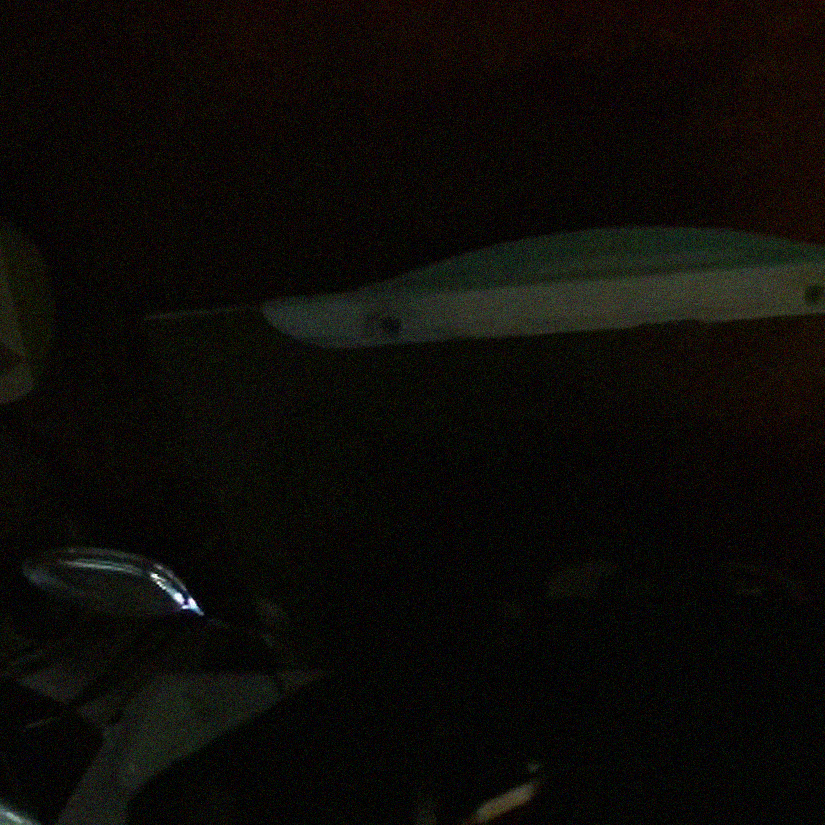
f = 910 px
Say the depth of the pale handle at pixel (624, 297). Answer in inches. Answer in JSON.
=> {"value_in": 10.0}
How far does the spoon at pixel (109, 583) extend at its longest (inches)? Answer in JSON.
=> {"value_in": 2.6}
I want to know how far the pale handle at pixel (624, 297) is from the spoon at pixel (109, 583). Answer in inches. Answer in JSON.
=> {"value_in": 9.6}
